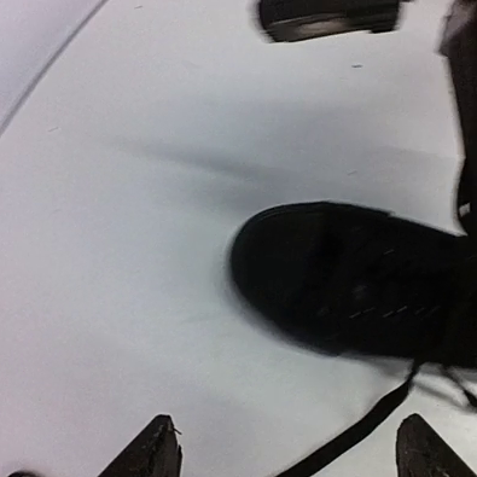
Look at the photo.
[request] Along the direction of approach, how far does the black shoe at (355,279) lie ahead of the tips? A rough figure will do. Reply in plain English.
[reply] Along the gripper's pointing direction, the black shoe at (355,279) lies ahead of the fingertips by 11 centimeters.
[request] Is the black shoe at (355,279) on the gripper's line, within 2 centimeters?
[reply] No.
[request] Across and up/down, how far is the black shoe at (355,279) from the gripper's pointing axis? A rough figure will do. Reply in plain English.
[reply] Aligning the claw with the black shoe at (355,279) in the end effector's frame takes 3 centimeters right and 3 centimeters down.
